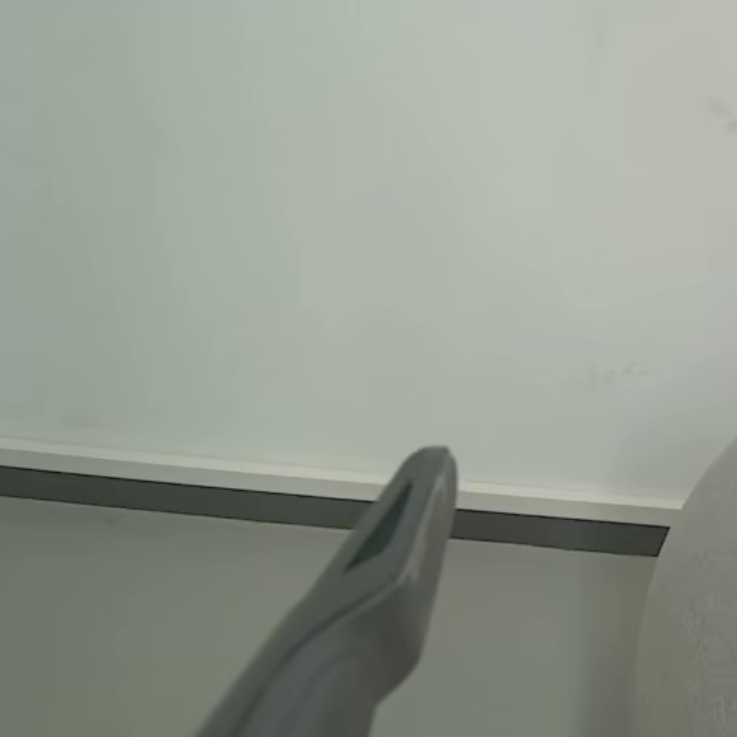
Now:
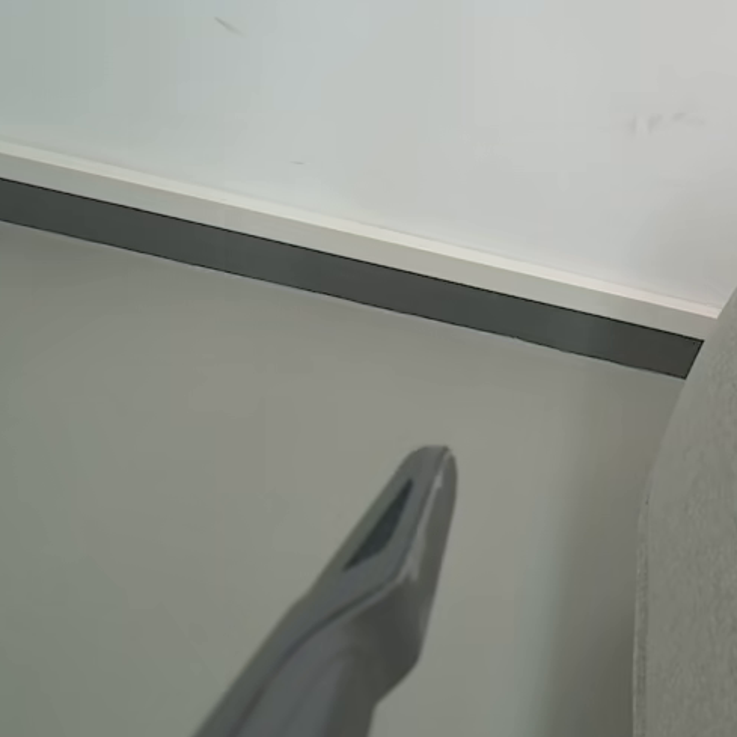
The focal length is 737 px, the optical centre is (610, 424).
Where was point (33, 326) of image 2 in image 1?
[156, 594]
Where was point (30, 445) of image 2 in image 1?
[169, 692]
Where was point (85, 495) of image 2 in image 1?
hidden
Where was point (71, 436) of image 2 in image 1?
[197, 680]
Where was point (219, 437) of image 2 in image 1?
hidden
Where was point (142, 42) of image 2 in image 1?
[226, 374]
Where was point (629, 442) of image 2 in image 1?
[624, 619]
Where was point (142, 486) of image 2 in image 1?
hidden
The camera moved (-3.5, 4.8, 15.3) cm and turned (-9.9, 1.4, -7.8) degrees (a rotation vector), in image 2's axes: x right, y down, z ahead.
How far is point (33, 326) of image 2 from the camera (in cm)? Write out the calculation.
In image 1: (156, 594)
Lens distortion: too large to triangulate
Depth ≈ 47.6 cm
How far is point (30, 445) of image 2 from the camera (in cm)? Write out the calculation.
In image 1: (169, 692)
Lens distortion: too large to triangulate
Depth ≈ 41.5 cm
